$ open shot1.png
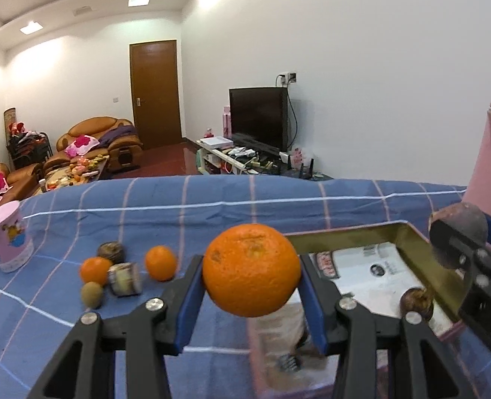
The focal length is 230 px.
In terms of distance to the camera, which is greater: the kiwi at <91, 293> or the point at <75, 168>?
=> The point at <75, 168> sits farther back.
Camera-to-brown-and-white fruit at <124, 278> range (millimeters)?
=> Looks like 192 millimetres.
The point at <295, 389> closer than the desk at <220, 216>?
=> yep
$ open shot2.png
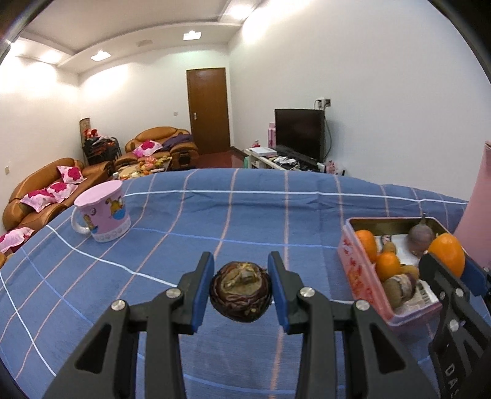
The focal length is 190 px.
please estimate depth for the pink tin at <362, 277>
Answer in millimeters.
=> That's 149 millimetres.
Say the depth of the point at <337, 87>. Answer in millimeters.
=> 1126 millimetres.
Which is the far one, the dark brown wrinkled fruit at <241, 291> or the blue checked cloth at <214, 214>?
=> The blue checked cloth, it's more distant.
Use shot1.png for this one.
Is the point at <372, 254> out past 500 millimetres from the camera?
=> nope
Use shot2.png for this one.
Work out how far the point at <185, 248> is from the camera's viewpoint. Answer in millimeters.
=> I'd say 250 millimetres.
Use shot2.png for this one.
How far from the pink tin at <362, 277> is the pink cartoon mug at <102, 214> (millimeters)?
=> The distance is about 364 millimetres.
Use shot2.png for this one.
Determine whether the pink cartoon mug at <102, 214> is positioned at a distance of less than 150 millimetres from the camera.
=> nope
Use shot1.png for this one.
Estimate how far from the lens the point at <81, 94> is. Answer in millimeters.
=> 2918 millimetres.
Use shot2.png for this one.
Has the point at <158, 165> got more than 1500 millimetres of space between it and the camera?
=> yep
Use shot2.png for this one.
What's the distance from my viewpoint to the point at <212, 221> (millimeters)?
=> Looks like 299 millimetres.
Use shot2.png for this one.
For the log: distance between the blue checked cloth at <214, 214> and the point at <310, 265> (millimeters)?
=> Roughly 169 millimetres in a straight line.
